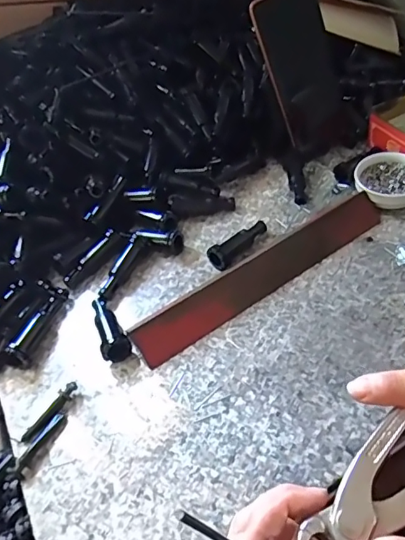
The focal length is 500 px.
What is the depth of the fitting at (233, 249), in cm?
48.0
